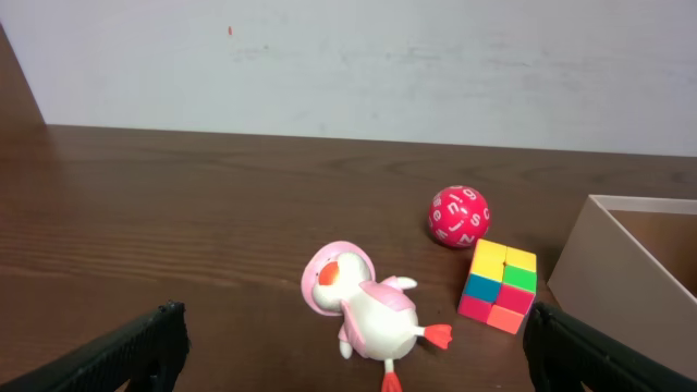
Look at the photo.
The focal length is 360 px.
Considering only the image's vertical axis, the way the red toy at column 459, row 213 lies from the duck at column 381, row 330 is up.
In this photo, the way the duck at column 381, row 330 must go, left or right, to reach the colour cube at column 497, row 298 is right.
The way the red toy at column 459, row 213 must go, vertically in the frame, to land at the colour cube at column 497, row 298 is down.
